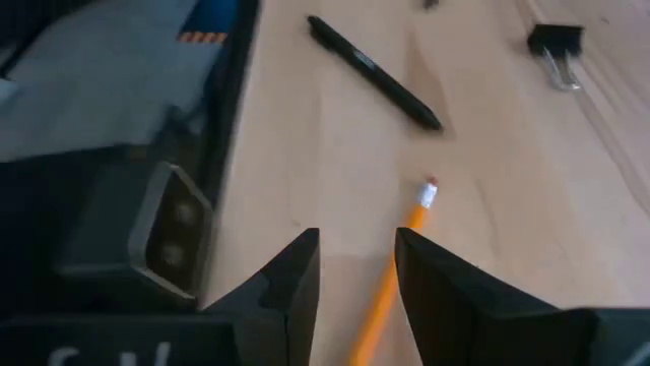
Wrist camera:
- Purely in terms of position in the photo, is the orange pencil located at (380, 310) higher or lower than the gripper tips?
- The orange pencil located at (380, 310) is lower in the photo.
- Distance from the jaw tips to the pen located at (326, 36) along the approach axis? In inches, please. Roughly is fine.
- The pen located at (326, 36) is 6 in ahead.
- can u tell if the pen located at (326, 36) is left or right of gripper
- Left, judging by the image.
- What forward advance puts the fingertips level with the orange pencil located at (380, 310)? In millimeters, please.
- Close to 13 mm.
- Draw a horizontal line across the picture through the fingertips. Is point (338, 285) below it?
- Yes.
